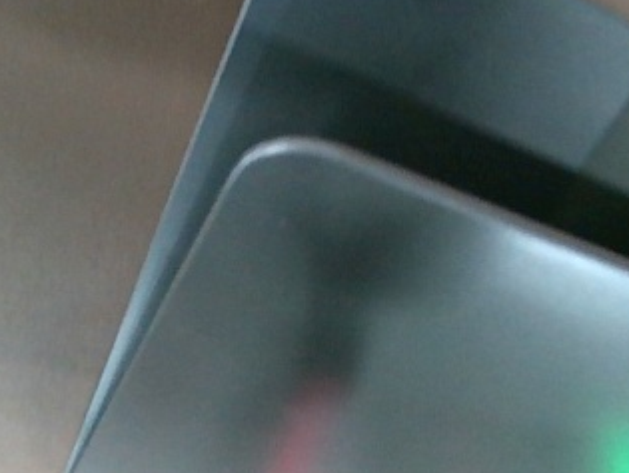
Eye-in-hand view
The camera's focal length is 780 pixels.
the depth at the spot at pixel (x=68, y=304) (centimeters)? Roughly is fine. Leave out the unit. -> 21
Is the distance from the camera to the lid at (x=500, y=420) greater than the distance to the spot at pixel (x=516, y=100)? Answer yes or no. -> Yes.
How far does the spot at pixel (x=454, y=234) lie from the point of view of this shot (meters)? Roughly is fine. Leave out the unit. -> 0.16
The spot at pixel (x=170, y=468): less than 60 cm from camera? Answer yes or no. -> Yes.
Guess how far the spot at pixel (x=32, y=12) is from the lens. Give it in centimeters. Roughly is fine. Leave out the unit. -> 16
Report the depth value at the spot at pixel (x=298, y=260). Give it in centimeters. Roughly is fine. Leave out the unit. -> 17
